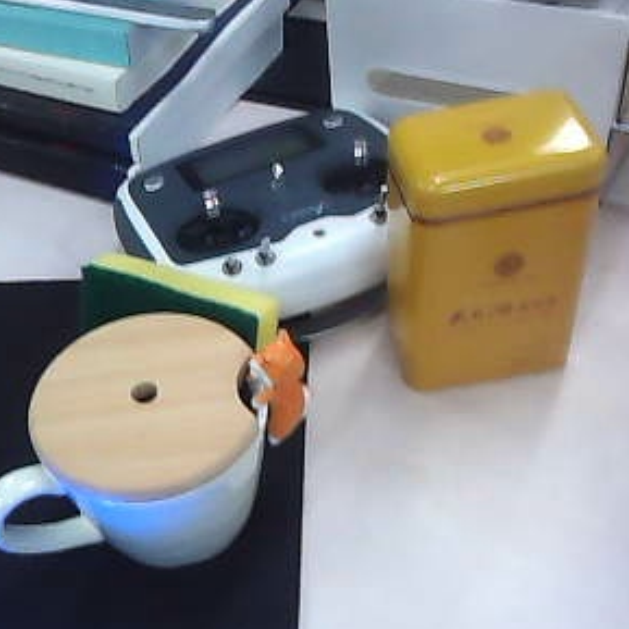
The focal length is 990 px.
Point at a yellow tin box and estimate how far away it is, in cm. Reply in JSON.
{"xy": [490, 238], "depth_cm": 44.2}
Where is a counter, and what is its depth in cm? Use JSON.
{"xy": [529, 512], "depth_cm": 46.2}
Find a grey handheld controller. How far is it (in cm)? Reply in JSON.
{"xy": [268, 212], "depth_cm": 54.3}
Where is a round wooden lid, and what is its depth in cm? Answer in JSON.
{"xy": [142, 403], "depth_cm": 42.7}
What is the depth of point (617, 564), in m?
0.439
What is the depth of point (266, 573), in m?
0.457
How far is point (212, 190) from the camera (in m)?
0.574
